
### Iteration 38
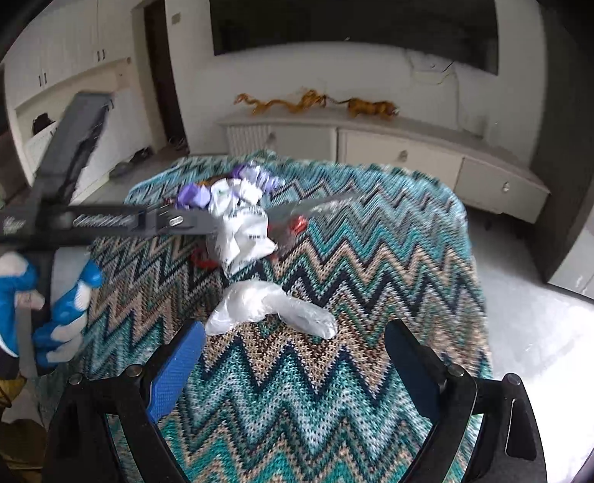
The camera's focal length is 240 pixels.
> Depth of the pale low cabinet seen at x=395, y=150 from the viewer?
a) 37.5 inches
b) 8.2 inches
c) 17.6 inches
a
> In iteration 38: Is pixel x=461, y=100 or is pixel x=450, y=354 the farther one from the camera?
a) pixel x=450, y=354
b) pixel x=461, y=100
b
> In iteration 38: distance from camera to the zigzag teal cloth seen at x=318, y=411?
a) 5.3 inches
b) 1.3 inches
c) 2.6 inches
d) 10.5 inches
a

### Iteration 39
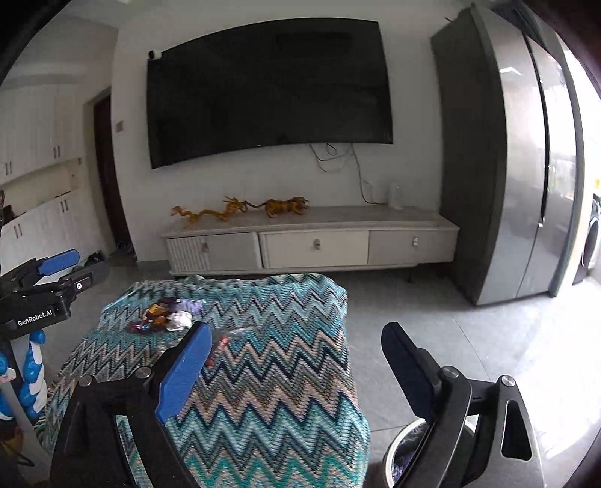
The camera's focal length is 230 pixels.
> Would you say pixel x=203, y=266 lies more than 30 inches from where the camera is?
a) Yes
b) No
a

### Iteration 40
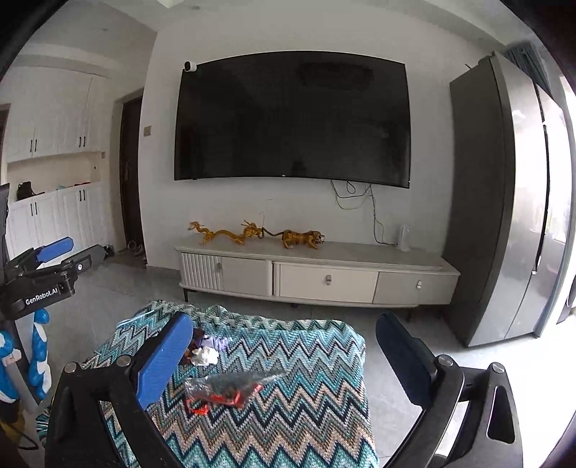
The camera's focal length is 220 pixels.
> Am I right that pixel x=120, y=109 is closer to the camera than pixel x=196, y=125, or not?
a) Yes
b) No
b
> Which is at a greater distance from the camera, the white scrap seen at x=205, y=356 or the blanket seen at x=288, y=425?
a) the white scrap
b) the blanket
a
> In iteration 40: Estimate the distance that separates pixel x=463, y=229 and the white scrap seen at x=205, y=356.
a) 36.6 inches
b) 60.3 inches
b
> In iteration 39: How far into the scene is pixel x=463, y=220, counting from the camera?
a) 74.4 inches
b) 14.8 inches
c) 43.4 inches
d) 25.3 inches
c
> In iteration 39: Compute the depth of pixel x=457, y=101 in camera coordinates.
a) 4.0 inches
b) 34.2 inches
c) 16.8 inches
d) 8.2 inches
b
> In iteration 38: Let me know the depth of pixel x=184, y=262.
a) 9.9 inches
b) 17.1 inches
a
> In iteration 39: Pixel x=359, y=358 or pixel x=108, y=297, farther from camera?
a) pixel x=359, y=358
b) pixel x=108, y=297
b
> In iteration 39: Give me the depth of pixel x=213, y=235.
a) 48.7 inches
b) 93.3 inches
a
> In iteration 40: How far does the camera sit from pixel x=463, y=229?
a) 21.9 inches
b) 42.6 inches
b
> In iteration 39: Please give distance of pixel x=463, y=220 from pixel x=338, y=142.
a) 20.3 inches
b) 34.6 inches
b
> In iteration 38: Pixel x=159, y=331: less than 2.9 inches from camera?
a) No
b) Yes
a
